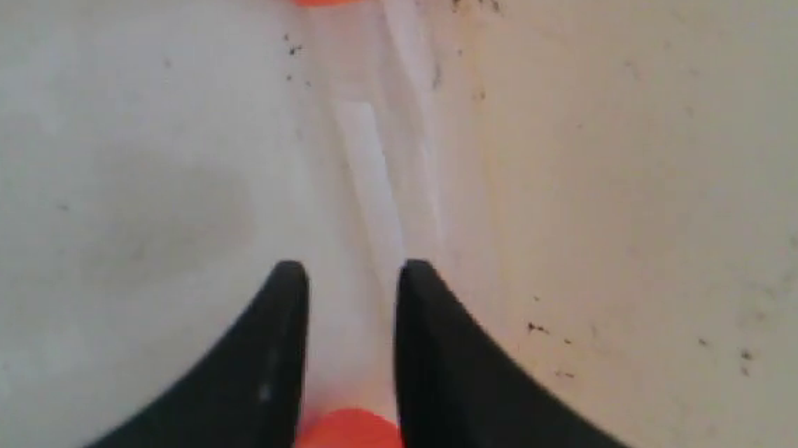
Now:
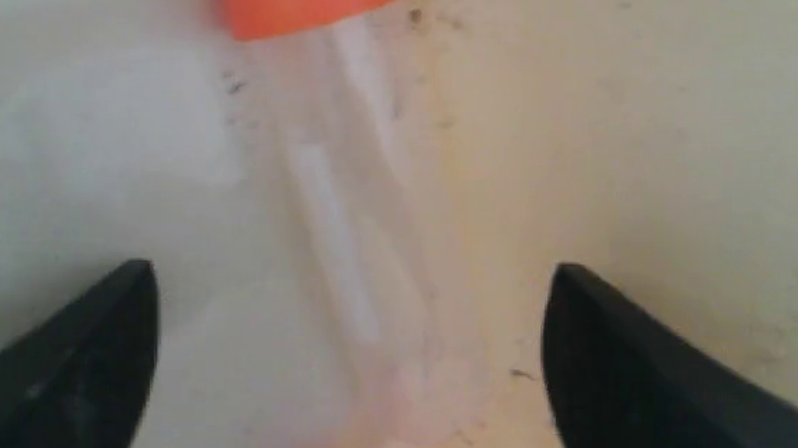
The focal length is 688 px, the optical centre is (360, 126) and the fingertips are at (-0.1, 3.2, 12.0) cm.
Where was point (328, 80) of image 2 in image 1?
[375, 47]
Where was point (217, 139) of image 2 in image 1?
[275, 92]
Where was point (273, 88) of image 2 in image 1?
[327, 50]
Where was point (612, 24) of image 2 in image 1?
[637, 9]
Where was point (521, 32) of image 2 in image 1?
[555, 14]
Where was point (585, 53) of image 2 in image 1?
[611, 35]
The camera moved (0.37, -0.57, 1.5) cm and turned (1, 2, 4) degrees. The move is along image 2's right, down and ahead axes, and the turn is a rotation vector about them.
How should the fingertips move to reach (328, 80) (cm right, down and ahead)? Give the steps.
Match in image 1: (375, 47)
Lens distortion: small
Corrected for the turn = (375, 47) rotated by (-1, -2, -4) degrees = (346, 59)
Disparity in y = 59 − 80 = -21 px
Pixels from centre = 59 − 126 = -67 px
Depth = (focal length × move down − pixels from centre × move ahead) ÷ disparity = (688 × (-0.57) − (-67) × 1.5) ÷ (-21) = (-392.16 − (-100.5)) ÷ (-21) = -291.66 ÷ (-21) = 13.9 cm
Right of the camera = (x − centre x) × depth ÷ focal length = (328 − 360) × 13.9 ÷ 688 = -0.6 cm
Down from the camera = (y − centre y) × depth ÷ focal length = (80 − 126) × 13.9 ÷ 688 = -0.9 cm
Offset = (right, down, depth) − fingertips = (-0.6, -0.9, 13.9) − (-0.1, 3.2, 12.0) = (-0.5, -4.1, 1.9) cm
Would the fingertips close on that exact spot? no
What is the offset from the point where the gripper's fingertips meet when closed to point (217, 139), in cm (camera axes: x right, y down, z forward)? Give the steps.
Match in image 1: (275, 92)
Lens distortion: small
Corrected for the turn = (275, 92) rotated by (-1, -2, -4) degrees = (249, 111)
Disparity in x = 249 − 217 = 32 px
Pixels from centre = 249 − 360 = -111 px
Depth = (focal length × move right − pixels from centre × move ahead) ÷ disparity = (688 × 0.37 − (-111) × 1.5) ÷ 32 = (254.56 − (-166.5)) ÷ 32 = 421.06 ÷ 32 = 13.2 cm
Right of the camera = (x − centre x) × depth ÷ focal length = (217 − 360) × 13.2 ÷ 688 = -2.7 cm
Down from the camera = (y − centre y) × depth ÷ focal length = (139 − 126) × 13.2 ÷ 688 = 0.2 cm
Offset = (right, down, depth) − fingertips = (-2.7, 0.2, 13.2) − (-0.1, 3.2, 12.0) = (-2.6, -3.0, 1.2) cm
Would the fingertips close on that exact spot? no
